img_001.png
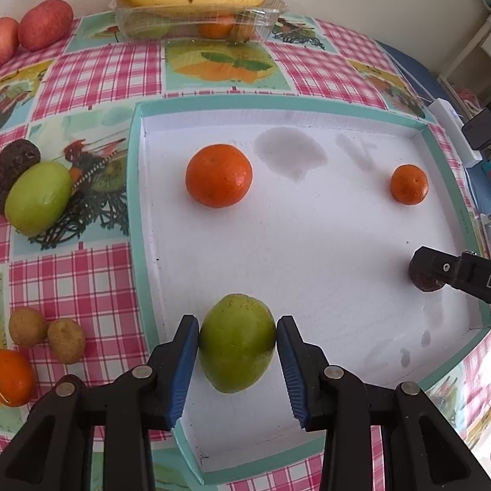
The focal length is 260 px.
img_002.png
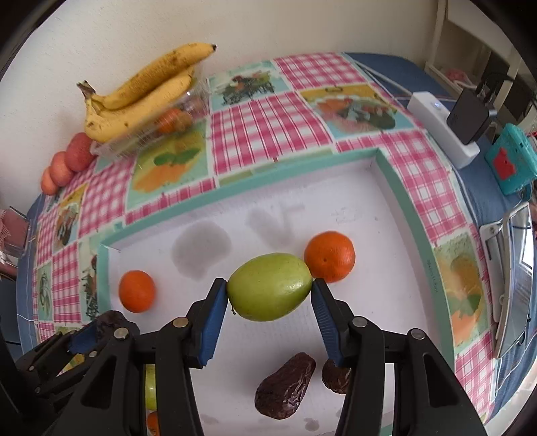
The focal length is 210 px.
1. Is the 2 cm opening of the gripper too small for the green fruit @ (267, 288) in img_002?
yep
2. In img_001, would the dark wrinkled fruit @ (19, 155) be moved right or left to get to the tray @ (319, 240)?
right
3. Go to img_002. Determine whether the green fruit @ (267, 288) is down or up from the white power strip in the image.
down
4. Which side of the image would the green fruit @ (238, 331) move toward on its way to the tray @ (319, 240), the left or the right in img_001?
right
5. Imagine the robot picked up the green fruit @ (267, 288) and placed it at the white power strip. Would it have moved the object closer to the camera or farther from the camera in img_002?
farther
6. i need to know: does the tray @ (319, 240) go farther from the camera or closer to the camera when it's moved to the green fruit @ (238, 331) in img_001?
closer
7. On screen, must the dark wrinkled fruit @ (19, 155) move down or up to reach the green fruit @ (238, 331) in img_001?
down
